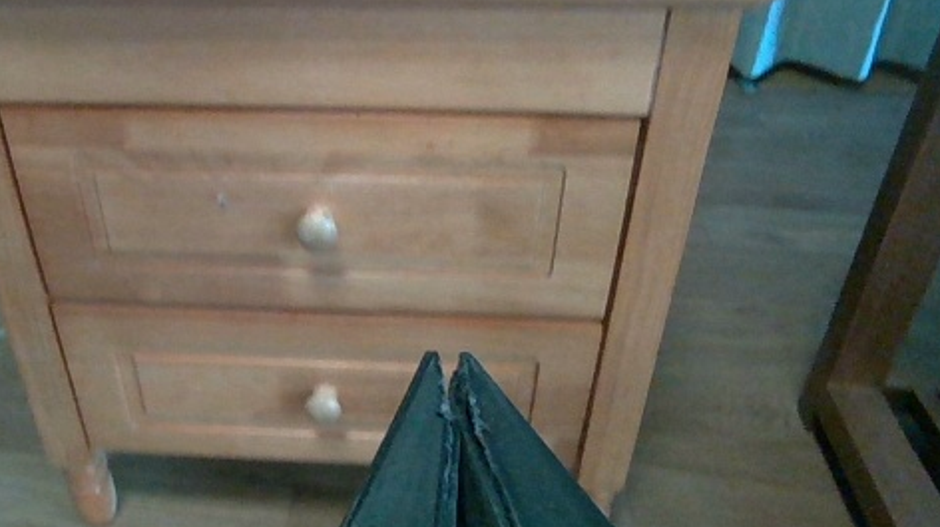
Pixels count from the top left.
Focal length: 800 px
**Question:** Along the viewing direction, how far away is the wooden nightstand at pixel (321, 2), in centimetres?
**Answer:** Looks like 40.3 centimeters.

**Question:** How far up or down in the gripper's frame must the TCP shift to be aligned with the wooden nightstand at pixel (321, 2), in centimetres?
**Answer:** It's 4.9 centimeters down in the gripper's frame.

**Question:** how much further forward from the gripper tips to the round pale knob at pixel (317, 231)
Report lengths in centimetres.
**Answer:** About 32.2 centimeters, forward only.

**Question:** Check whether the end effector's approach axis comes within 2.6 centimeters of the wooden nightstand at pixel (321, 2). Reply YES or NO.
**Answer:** NO

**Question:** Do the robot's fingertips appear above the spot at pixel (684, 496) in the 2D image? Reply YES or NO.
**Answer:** YES.

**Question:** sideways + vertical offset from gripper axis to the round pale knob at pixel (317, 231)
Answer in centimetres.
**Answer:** Go 3.7 centimeters left and 18.8 centimeters down.

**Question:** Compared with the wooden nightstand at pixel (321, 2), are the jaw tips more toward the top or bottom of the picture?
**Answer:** The jaw tips are closer to the bottom edge than the wooden nightstand at pixel (321, 2).

